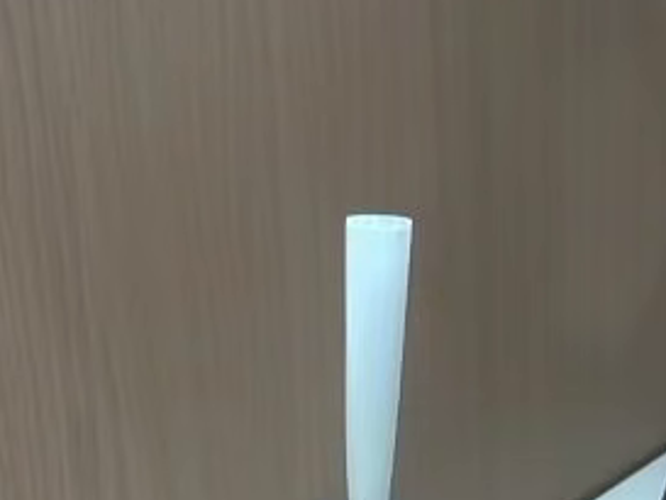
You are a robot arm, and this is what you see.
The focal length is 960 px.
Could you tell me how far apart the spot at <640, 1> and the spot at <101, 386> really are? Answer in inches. about 18.8 in
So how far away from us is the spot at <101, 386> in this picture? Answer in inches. about 16.5 in
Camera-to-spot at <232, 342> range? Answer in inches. about 18.5 in
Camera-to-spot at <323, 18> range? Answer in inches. about 19.1 in
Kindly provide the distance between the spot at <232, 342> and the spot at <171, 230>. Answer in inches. about 2.6 in
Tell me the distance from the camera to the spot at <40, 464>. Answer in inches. about 15.9 in
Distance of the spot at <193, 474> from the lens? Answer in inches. about 18.2 in
